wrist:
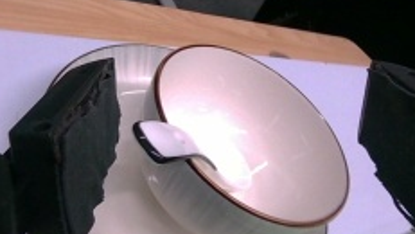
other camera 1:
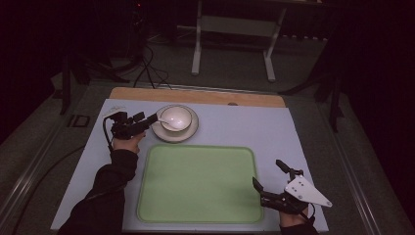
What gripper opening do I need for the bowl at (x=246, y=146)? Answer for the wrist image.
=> 101 mm
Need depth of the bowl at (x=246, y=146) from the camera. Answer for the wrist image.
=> 246 mm
